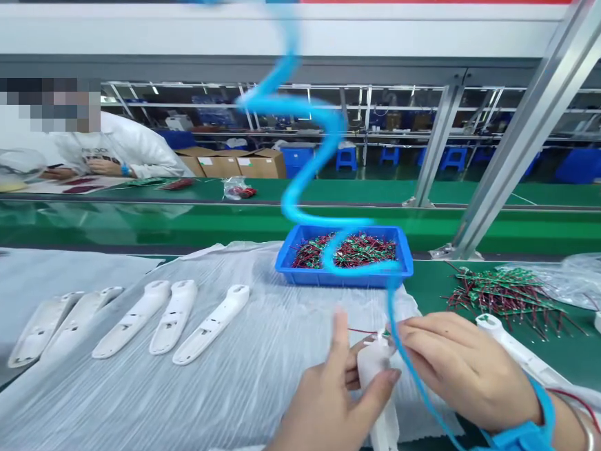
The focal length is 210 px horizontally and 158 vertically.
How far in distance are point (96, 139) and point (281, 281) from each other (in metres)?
1.339

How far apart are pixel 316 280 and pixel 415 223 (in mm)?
590

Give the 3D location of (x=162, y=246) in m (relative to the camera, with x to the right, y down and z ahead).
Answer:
(-0.976, 0.208, 1.823)

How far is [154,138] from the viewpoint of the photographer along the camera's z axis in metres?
1.214

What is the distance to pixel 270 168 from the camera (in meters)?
2.181

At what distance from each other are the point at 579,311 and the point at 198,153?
8.638ft

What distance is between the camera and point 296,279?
0.416 meters

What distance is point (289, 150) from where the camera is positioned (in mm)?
3427

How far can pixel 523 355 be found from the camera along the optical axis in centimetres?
22.9

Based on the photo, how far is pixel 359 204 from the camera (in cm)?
77.1

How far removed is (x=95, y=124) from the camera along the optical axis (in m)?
1.151

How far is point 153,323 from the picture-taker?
395mm

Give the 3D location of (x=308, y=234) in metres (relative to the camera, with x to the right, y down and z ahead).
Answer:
(0.023, 0.029, 0.528)

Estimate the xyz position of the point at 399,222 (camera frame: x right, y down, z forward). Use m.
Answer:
(0.400, -0.017, 0.801)

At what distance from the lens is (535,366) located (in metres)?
0.216

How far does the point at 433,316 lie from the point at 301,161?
3610 mm
